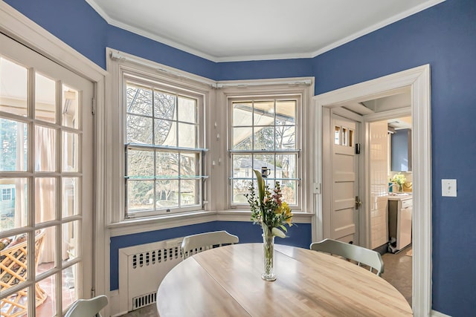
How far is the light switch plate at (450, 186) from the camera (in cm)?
182.4
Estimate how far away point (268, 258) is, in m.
1.28
